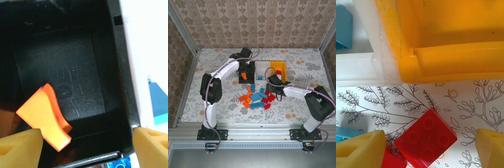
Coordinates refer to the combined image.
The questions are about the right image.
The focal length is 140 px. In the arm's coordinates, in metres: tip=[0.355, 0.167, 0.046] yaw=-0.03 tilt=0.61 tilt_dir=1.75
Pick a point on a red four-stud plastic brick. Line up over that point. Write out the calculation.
Red four-stud plastic brick: at (426, 140)
Going straight down, the gripper lands at: (432, 132)
Gap right in the image ≈ -0.005 m
Gap up in the image ≈ -0.006 m
Image right, in the arm's axes = (cos(yaw), sin(yaw)) = (cos(-0.03), sin(-0.03)) = (1.000, -0.030)
Image up, in the arm's axes = (-sin(yaw), cos(yaw)) = (0.030, 1.000)
Move = gap right * image right + gap up * image up = -0.005 * (1.000, -0.030) + (-0.006) * (0.030, 1.000) = (-0.005, -0.006) m
Goal = tip + move = (0.355, 0.167) + (-0.005, -0.006) = (0.350, 0.161) m
Length of the move = sqrt((-0.005)^2 + (-0.006)^2) = 0.008 m
Lined up already (within 0.02 m)? 0.008 < 0.02, so yes
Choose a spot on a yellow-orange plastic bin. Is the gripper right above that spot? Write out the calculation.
Yellow-orange plastic bin: at (473, 63)
Going straight down, the gripper lands at: (432, 132)
Gap right in the image ≈ 0.030 m
Gap up in the image ≈ 0.047 m
Image right, in the arm's axes = (cos(yaw), sin(yaw)) = (cos(-0.03), sin(-0.03)) = (1.000, -0.030)
Image up, in the arm's axes = (-sin(yaw), cos(yaw)) = (0.030, 1.000)
Move = gap right * image right + gap up * image up = 0.030 * (1.000, -0.030) + 0.047 * (0.030, 1.000) = (0.031, 0.046) m
Goal = tip + move = (0.355, 0.167) + (0.031, 0.046) = (0.386, 0.213) m
Length of the move = sqrt(0.031^2 + 0.046^2) = 0.055 m
Lined up (within 0.02 m)? 0.055 >= 0.02, so no
